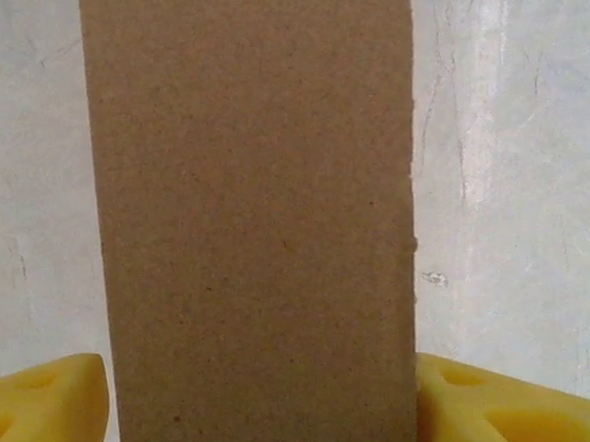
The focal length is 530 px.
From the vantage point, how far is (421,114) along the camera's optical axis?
211mm

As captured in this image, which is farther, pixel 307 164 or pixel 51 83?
pixel 51 83

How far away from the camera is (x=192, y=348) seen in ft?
0.234

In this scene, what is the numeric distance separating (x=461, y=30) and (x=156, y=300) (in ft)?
0.596

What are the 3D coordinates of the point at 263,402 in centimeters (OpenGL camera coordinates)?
(-0.4, -2.5, -7.3)

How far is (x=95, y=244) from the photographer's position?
20.4 cm

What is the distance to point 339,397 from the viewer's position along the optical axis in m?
0.074

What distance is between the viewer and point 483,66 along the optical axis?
21.0cm

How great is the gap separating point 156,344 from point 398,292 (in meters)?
0.033

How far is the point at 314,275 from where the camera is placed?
0.070m

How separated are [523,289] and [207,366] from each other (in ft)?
0.626

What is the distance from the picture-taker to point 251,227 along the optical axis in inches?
2.70

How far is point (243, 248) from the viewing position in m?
0.069

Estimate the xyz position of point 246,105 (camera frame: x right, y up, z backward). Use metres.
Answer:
(-0.006, 0.015, -0.065)

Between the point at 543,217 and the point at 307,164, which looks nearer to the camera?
the point at 307,164

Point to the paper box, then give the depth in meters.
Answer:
(251, 181), 0.067 meters

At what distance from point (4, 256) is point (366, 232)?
18.1 cm

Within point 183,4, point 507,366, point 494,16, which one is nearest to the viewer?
point 183,4
